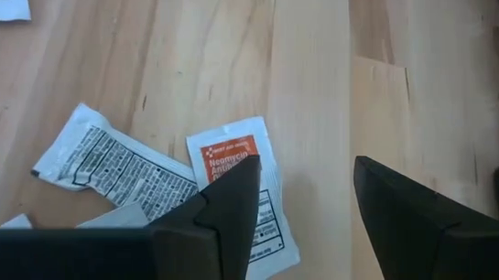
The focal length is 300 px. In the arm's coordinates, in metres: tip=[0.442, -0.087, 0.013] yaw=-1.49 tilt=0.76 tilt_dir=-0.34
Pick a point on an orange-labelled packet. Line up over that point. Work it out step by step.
Orange-labelled packet: at (269, 177)
Where the gripper would land: (285, 173)
Gap right in the picture ≈ -0.008 m
Gap up in the picture ≈ -0.001 m
Picture right, in the arm's axes = (cos(yaw), sin(yaw)) = (cos(-1.49), sin(-1.49)) = (0.081, -0.997)
Picture up, in the arm's axes = (-sin(yaw), cos(yaw)) = (0.997, 0.081)
Move = gap right × picture right + gap up × picture up = -0.008 × (0.081, -0.997) + (-0.001) × (0.997, 0.081) = (-0.002, 0.008) m
Target = tip + move = (0.442, -0.087) + (-0.002, 0.008) = (0.440, -0.079) m
Distance to move = √((-0.002)² + 0.008²) = 0.008 m
Lined up before the move (within 0.02 m)? 0.008 < 0.02, so yes
